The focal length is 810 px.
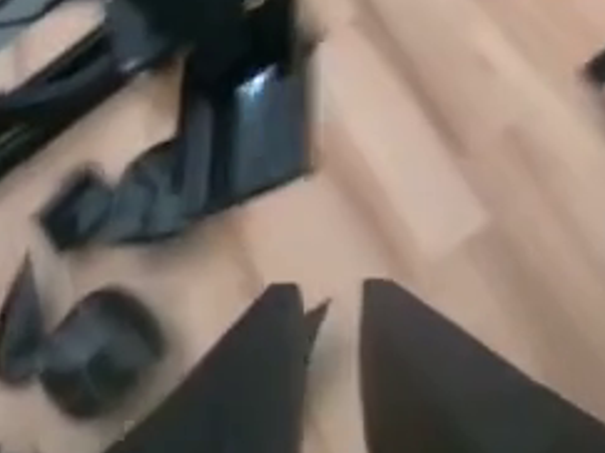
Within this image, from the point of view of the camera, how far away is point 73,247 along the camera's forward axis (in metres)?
0.60

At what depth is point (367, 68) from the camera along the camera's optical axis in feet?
1.80

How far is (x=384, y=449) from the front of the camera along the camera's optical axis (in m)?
0.09

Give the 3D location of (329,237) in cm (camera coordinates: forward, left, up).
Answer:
(49.5, -1.6, -0.6)

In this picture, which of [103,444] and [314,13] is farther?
[314,13]

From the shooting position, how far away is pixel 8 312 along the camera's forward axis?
22.83 inches

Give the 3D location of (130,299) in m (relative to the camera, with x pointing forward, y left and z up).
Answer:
(0.521, 0.111, -0.047)

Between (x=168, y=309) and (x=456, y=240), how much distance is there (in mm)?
196

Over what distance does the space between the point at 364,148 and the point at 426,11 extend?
4.38 inches

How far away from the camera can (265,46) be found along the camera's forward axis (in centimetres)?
24.3

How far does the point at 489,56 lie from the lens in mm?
502

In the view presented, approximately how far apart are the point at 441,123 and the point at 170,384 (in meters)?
0.23

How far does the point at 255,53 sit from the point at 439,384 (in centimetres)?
18.2

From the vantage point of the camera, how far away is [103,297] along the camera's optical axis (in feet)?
1.73

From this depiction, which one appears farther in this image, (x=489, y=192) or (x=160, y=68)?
(x=160, y=68)

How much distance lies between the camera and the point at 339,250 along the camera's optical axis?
487mm

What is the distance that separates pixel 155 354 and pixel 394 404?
0.43 metres

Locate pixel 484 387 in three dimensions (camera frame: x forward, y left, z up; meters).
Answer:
(0.077, -0.017, -0.015)

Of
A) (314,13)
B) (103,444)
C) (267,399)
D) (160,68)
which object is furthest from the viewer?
(160,68)

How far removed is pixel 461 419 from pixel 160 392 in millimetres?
449

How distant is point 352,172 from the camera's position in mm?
510

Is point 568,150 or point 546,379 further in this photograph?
point 568,150

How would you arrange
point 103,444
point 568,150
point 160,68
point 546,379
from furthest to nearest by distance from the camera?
point 160,68
point 103,444
point 568,150
point 546,379
